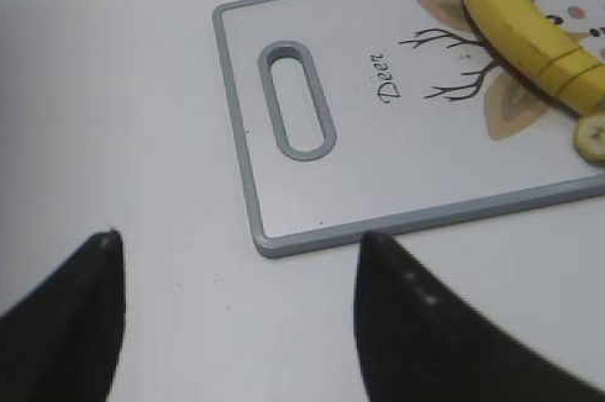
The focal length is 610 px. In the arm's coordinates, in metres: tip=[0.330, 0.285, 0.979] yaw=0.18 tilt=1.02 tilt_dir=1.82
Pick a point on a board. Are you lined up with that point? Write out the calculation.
Board: at (384, 185)
Where the gripper would land if it went straight down: below the image
Offset right in the image ≈ 0.069 m
Offset up in the image ≈ 0.137 m
Image right, in the arm's axes = (cos(yaw), sin(yaw)) = (cos(0.18), sin(0.18)) = (0.984, 0.179)
Image up, in the arm's axes = (-sin(yaw), cos(yaw)) = (-0.179, 0.984)
Move = offset right × image right + offset up × image up = 0.069 × (0.984, 0.179) + 0.137 × (-0.179, 0.984) = (0.043, 0.147) m
New position = tip + move = (0.330, 0.285) + (0.043, 0.147) = (0.373, 0.432) m
Length of the move = √(0.043² + 0.147²) = 0.153 m
Lined up (within 0.02 m)? 0.153 ≥ 0.02, so no
